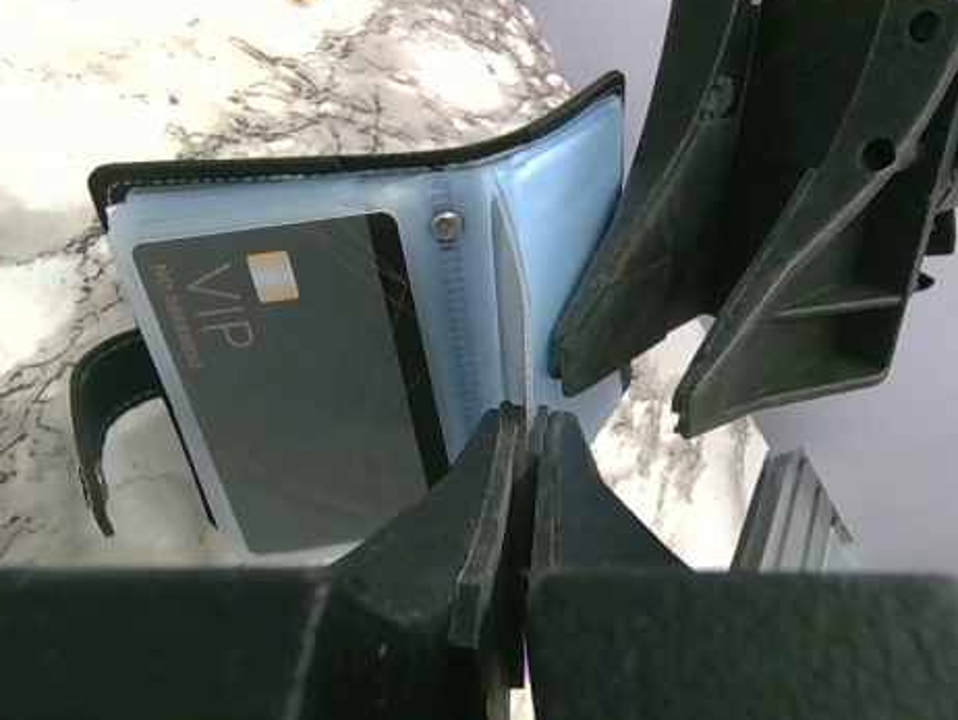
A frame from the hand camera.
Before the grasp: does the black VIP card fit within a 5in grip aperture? Yes
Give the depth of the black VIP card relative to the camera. 6.9in
